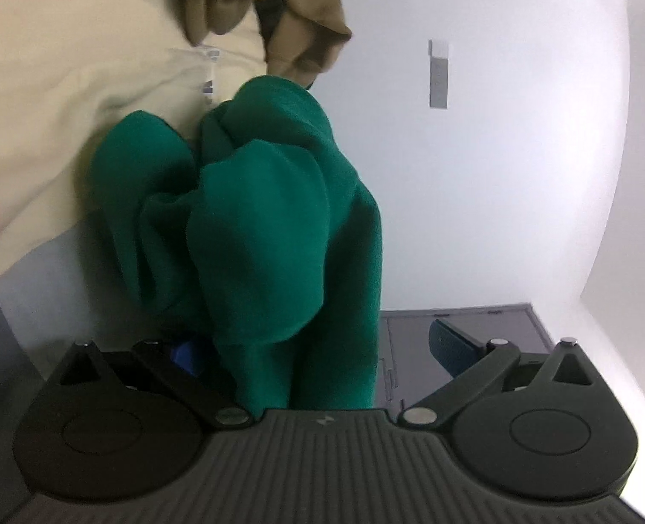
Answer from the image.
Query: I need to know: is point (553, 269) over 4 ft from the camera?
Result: yes
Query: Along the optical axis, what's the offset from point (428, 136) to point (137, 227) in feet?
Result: -4.8 ft
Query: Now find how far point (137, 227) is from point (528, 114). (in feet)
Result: 6.7 ft
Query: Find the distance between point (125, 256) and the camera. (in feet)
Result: 0.3 ft
